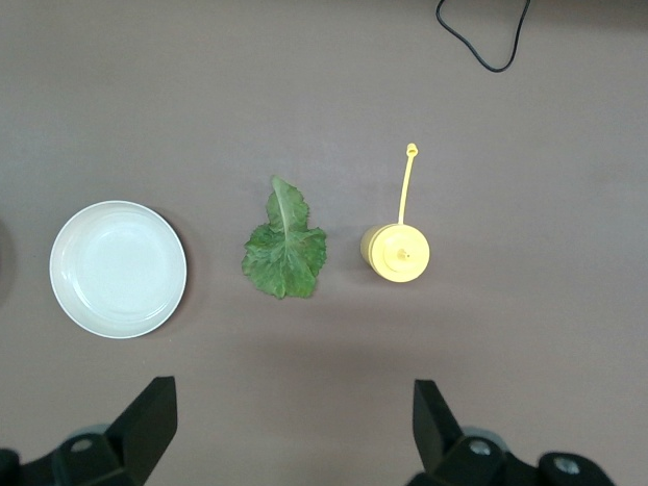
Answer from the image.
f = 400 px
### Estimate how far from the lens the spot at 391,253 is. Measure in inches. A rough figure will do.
Looks like 17 inches.

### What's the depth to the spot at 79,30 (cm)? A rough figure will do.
Its depth is about 59 centimeters.

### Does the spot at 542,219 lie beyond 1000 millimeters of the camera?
No

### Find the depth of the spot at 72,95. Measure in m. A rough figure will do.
Approximately 0.59 meters.

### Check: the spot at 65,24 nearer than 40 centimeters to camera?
No

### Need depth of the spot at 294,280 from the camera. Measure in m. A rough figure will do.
I'd say 0.58 meters.

